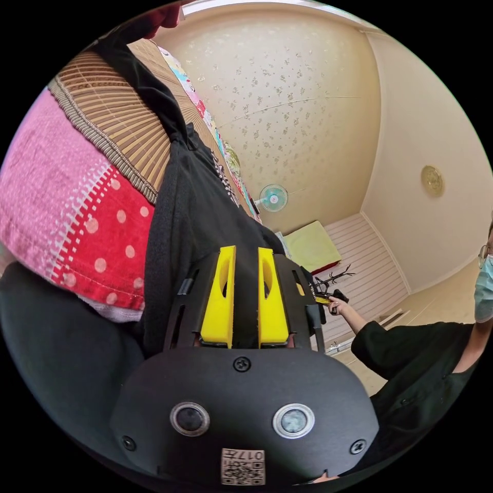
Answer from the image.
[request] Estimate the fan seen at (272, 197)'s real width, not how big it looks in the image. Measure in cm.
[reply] 40.4 cm
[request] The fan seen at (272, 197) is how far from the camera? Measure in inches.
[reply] 80.4 in
